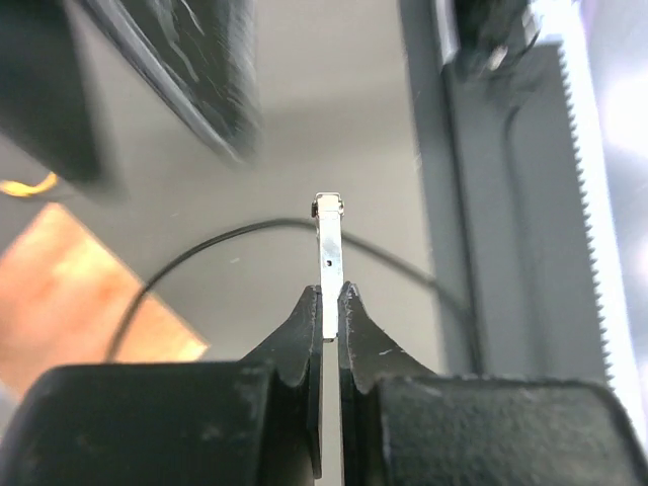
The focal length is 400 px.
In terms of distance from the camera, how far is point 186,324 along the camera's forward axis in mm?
398

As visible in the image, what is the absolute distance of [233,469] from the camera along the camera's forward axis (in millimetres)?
31

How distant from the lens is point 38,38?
0.146m

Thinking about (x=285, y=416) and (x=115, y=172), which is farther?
(x=115, y=172)

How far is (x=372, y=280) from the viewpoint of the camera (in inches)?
15.35

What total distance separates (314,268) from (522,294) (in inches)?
7.96

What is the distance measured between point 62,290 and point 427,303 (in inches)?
14.57

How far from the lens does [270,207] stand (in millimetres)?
399

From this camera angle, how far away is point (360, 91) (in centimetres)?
40.1

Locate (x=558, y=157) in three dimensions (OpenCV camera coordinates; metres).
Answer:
(0.222, -0.083, 0.380)

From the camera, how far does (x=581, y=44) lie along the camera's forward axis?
384 mm

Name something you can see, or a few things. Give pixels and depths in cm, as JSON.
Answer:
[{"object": "plug", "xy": [327, 228], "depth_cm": 15.3}]

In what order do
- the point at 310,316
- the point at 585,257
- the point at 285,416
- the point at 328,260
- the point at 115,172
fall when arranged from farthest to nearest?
the point at 115,172 → the point at 585,257 → the point at 328,260 → the point at 310,316 → the point at 285,416

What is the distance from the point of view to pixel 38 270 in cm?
40.4

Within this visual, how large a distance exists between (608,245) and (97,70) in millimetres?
550

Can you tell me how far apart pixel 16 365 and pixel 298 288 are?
30.0 cm

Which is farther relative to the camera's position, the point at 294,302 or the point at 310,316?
the point at 294,302

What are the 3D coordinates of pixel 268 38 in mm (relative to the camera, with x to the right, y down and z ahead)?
(-63, -214, 410)
